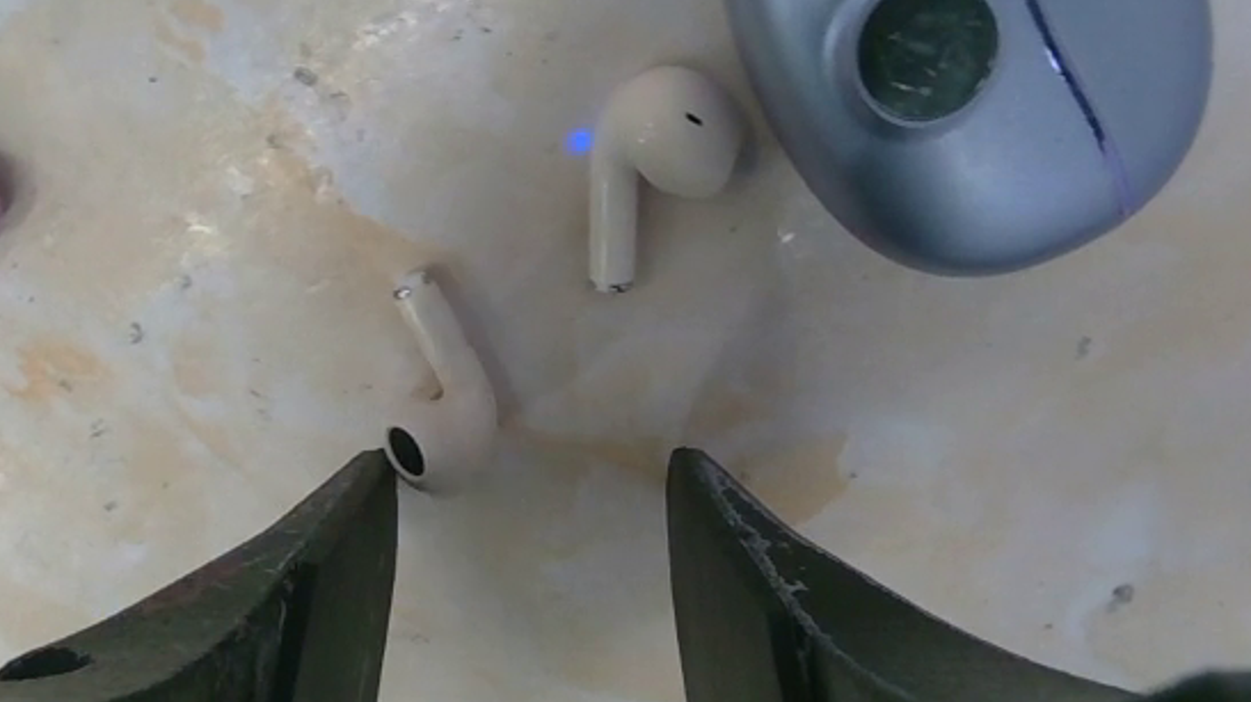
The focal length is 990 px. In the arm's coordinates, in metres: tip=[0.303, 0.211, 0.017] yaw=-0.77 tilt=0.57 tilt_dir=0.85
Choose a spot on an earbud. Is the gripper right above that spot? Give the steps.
Earbud: at (447, 378)
Where the gripper would land: (533, 459)
Error right in the image ~ -0.013 m
Error up in the image ~ 0.014 m
Image right, in the arm's axes = (cos(yaw), sin(yaw)) = (cos(-0.77), sin(-0.77)) = (0.718, -0.696)
Image up, in the arm's axes = (-sin(yaw), cos(yaw)) = (0.696, 0.718)
Move = error right * image right + error up * image up = -0.013 * (0.718, -0.696) + 0.014 * (0.696, 0.718) = (0.000, 0.019) m
Target = tip + move = (0.303, 0.211) + (0.000, 0.019) = (0.303, 0.230) m
Length of the move = sqrt(0.000**2 + 0.019**2) = 0.019 m
Lined up (within 0.02 m)? 0.019 < 0.02, so yes
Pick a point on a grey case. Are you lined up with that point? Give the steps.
Grey case: at (961, 5)
Where the gripper would land: (533, 459)
Error right in the image ~ 0.045 m
Error up in the image ~ 0.067 m
Image right, in the arm's axes = (cos(yaw), sin(yaw)) = (cos(-0.77), sin(-0.77)) = (0.718, -0.696)
Image up, in the arm's axes = (-sin(yaw), cos(yaw)) = (0.696, 0.718)
Move = error right * image right + error up * image up = 0.045 * (0.718, -0.696) + 0.067 * (0.696, 0.718) = (0.079, 0.017) m
Target = tip + move = (0.303, 0.211) + (0.079, 0.017) = (0.382, 0.228) m
Length of the move = sqrt(0.079**2 + 0.017**2) = 0.081 m
Lined up (within 0.02 m)? 0.081 >= 0.02, so no
